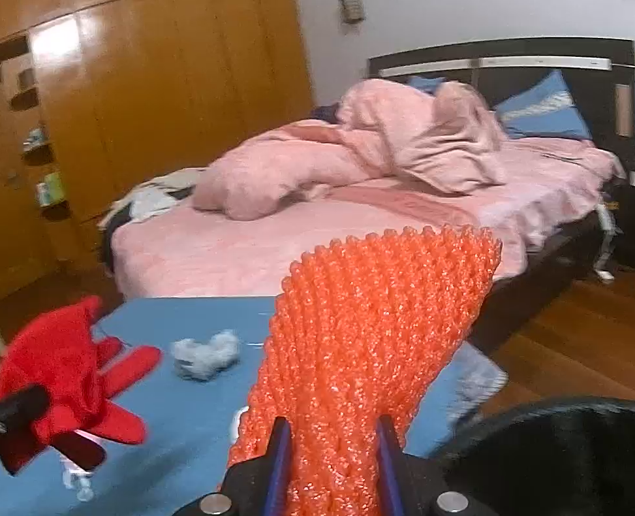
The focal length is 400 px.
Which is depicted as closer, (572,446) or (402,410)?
(402,410)

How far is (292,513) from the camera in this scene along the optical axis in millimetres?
93

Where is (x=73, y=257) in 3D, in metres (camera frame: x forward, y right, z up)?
(2.934, -2.045, 0.082)

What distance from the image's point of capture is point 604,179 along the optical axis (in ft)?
4.512

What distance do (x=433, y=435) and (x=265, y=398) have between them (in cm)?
22.5

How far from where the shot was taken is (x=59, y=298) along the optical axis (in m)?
2.471

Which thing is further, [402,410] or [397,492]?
[402,410]

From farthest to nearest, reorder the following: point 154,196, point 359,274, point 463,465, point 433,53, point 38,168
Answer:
point 38,168 → point 433,53 → point 154,196 → point 463,465 → point 359,274

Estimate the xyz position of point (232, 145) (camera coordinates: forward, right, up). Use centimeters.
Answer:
(336.7, -73.4, 99.1)

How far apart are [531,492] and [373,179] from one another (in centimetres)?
118.1

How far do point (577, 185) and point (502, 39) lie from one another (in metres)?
1.176

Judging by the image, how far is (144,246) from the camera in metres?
1.163

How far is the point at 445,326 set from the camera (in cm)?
14.3

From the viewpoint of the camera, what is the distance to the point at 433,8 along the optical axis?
220.7 centimetres

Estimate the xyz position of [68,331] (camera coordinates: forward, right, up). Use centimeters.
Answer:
(19.1, -14.0, -3.5)

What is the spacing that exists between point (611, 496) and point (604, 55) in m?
2.040

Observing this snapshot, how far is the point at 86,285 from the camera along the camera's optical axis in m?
2.589

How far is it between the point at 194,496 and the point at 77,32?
3.375 m

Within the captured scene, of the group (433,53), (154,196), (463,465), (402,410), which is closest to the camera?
(402,410)

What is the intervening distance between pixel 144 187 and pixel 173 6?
6.747 feet

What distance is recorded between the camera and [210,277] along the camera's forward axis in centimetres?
81.3

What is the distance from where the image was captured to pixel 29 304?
2.553m

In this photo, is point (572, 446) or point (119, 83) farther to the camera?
point (119, 83)
